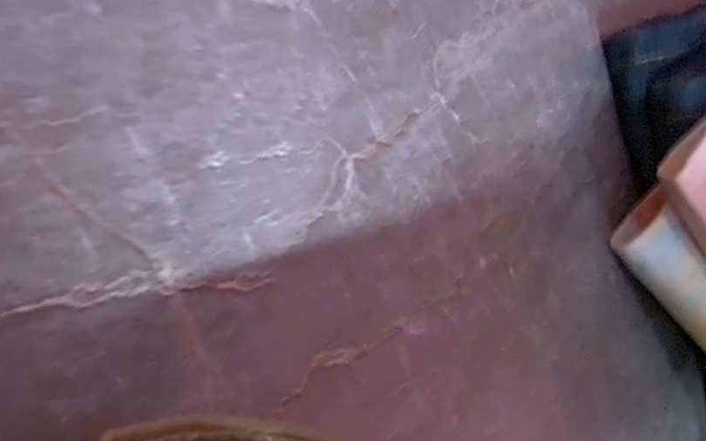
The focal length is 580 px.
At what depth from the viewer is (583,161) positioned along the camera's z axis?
0.922ft

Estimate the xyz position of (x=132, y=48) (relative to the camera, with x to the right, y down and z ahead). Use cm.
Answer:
(-5.1, -3.7, 13.2)

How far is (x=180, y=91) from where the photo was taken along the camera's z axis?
0.457ft

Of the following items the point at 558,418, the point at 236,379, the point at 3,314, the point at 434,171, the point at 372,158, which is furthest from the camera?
the point at 558,418

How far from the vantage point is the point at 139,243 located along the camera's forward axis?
0.122 metres

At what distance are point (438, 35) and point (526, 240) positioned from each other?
2.97 inches

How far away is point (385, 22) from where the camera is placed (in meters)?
0.202

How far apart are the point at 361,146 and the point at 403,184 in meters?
0.020

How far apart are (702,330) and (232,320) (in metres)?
0.226

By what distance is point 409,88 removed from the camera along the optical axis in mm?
205

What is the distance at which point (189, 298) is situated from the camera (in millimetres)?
129

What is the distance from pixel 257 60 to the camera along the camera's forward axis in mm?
159

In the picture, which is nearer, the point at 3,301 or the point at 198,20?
the point at 3,301

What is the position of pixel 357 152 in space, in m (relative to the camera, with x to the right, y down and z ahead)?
(-0.001, -0.018, 0.181)

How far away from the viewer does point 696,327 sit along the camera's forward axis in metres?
0.287

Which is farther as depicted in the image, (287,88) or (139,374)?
(287,88)

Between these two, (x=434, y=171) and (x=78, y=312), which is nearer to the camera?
(x=78, y=312)

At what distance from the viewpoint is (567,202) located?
0.266 metres

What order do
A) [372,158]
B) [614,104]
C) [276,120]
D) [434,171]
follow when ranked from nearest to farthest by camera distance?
[276,120]
[372,158]
[434,171]
[614,104]

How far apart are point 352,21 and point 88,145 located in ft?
0.320

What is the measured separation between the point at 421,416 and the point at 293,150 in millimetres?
83

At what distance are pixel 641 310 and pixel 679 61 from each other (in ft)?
0.324

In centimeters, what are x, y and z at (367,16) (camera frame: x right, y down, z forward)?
(0.1, -5.7, 19.6)
